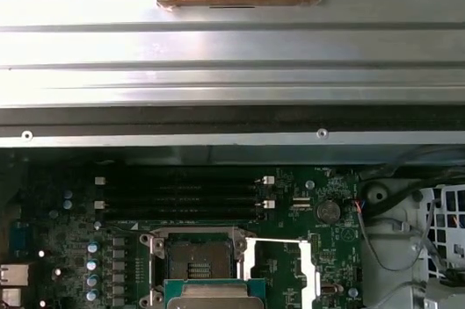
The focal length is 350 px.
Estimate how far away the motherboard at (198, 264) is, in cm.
30.0
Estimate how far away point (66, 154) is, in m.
0.26
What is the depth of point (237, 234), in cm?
30.1
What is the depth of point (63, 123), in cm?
16.2
